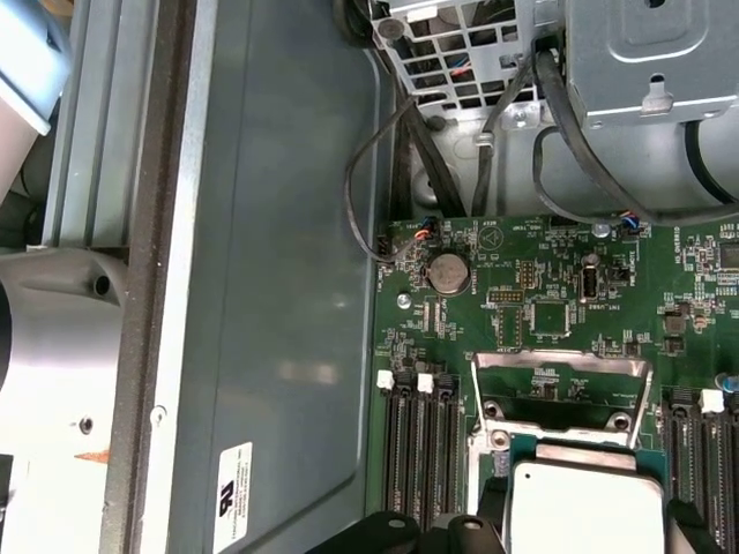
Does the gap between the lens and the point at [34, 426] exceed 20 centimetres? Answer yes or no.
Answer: yes
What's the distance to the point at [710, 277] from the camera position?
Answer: approx. 7.4 inches
